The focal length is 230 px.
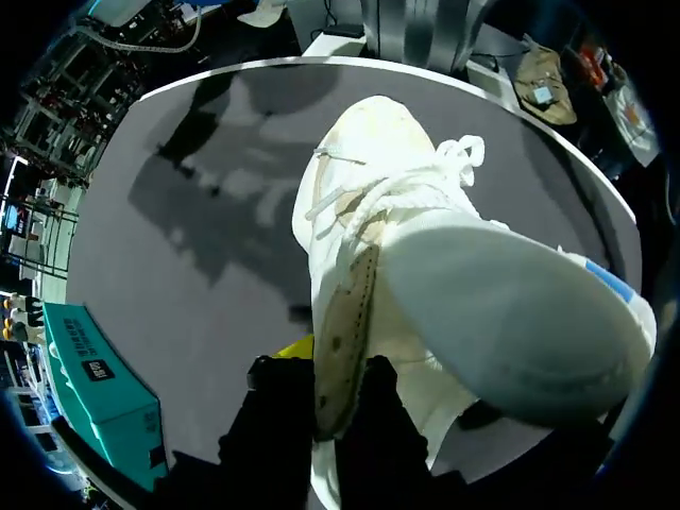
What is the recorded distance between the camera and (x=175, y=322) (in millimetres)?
232

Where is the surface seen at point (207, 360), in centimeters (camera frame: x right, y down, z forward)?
(-15.0, 12.8, 21.8)

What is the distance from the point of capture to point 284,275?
223mm

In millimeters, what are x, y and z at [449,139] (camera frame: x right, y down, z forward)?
(146, -143, 227)

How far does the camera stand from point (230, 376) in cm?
21.2

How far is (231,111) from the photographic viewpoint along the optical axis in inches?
11.14

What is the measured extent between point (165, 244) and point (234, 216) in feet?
0.412

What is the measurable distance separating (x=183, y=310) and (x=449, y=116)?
0.434m

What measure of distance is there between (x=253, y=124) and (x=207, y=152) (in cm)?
8.0

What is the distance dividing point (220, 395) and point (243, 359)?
69 millimetres

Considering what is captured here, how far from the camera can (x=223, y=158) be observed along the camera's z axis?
263 mm

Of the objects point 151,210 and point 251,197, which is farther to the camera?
point 151,210

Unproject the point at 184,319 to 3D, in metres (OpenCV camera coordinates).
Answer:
(-0.187, 0.082, 0.231)

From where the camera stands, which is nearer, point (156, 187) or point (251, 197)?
point (251, 197)

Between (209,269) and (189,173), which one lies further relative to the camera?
(189,173)

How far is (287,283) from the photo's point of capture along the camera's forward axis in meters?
0.222

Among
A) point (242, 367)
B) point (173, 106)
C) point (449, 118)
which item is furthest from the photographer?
point (173, 106)

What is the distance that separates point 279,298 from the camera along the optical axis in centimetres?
22.0

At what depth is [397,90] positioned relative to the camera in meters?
0.250

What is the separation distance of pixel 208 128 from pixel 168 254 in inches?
8.26

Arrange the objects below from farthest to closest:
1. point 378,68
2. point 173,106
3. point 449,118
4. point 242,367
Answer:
point 173,106
point 378,68
point 449,118
point 242,367

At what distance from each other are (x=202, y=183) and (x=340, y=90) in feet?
0.769

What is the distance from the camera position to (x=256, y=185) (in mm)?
246
